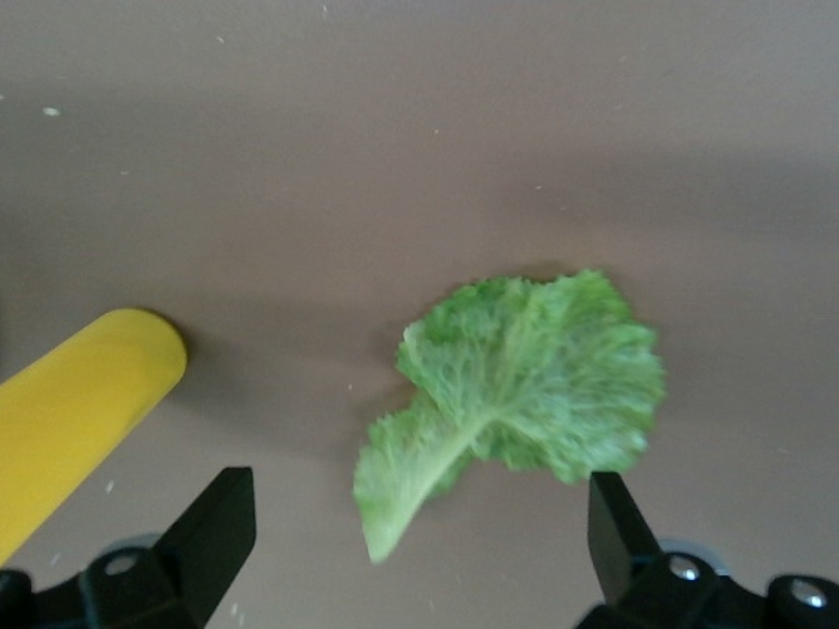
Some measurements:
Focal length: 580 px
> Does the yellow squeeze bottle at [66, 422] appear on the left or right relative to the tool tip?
Left.
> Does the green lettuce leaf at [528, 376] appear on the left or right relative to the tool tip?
Right.
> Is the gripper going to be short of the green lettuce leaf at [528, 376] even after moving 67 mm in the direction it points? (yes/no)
Yes.
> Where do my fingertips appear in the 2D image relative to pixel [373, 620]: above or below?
Above.
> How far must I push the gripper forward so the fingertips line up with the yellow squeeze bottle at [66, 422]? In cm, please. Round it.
Around 5 cm.
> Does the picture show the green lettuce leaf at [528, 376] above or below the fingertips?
Above.
